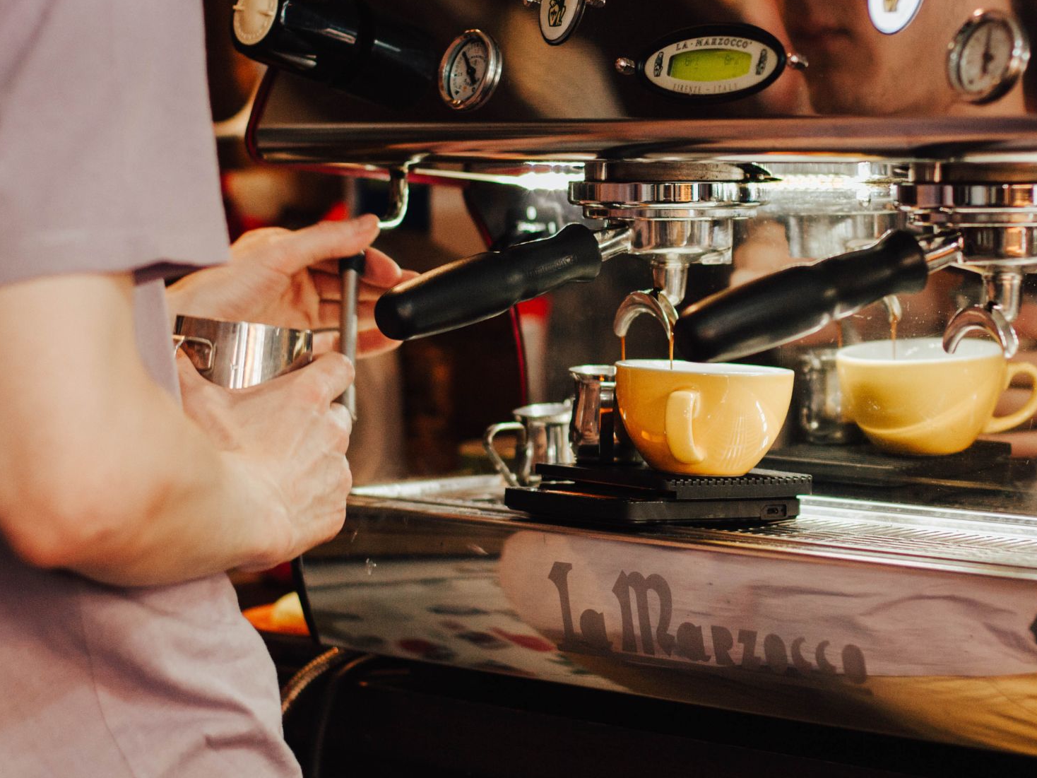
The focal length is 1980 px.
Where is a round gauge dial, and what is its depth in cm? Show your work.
Location: (986, 56)
Edges: (966, 98), (1006, 15)
Apparent size = sqrt((1006 - 966)^2 + (98 - 15)^2) = 92 px
Physical size ≈ 5.1 cm
Distance = focal length * physical size / apparent size = 1980 * 5.1 / 92 = 109.8 cm
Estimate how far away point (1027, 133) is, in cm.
109.5
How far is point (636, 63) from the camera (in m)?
1.216
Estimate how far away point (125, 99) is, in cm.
97.5
